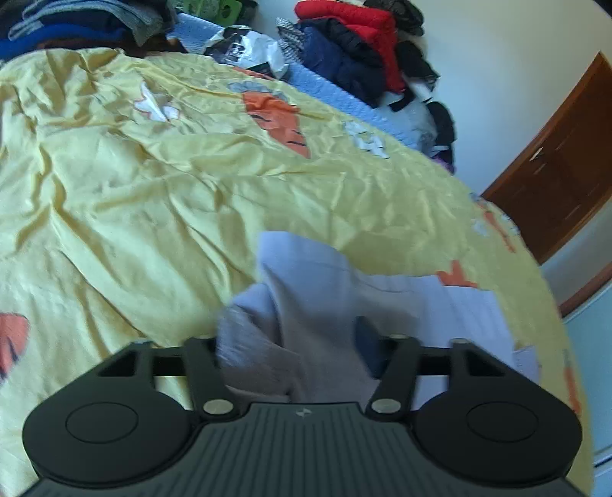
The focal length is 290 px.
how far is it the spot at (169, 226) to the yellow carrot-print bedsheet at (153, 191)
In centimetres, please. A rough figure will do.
3
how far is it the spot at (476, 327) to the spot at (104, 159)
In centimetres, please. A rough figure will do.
37
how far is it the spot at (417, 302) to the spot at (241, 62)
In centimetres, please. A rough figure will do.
53
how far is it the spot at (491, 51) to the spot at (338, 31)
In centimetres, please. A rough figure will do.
116
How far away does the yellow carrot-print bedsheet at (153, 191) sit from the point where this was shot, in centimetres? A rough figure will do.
17
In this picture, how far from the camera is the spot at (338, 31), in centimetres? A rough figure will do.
103
